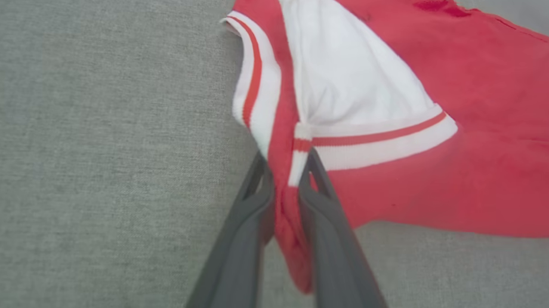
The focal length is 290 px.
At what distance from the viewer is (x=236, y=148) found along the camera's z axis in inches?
7.35

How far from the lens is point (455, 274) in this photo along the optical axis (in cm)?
19.4

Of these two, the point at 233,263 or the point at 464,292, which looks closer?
the point at 233,263

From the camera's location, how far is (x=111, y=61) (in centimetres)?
19.0

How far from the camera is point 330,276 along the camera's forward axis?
0.209 feet

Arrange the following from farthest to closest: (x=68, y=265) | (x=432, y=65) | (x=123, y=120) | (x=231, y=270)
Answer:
(x=432, y=65)
(x=123, y=120)
(x=68, y=265)
(x=231, y=270)

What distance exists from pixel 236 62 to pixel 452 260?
8.03 inches

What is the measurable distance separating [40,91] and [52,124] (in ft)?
0.08

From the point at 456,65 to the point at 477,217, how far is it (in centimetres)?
11.1

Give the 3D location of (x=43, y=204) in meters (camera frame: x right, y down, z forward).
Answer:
(-0.117, 0.026, 0.158)

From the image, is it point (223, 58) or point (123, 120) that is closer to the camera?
point (123, 120)

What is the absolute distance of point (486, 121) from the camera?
0.20 meters

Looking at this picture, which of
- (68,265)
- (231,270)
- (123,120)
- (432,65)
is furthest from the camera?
(432,65)

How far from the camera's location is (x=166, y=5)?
21.3cm

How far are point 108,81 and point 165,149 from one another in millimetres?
57

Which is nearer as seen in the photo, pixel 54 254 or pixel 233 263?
pixel 233 263

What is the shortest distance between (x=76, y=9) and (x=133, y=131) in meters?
0.10

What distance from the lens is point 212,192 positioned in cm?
17.6

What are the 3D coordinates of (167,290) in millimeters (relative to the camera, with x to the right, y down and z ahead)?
(-54, 70, 159)

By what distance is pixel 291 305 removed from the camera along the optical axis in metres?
0.17

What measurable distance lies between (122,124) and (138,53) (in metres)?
0.05

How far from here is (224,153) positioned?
18.4cm

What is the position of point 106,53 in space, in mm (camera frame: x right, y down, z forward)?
(-107, -64, 191)
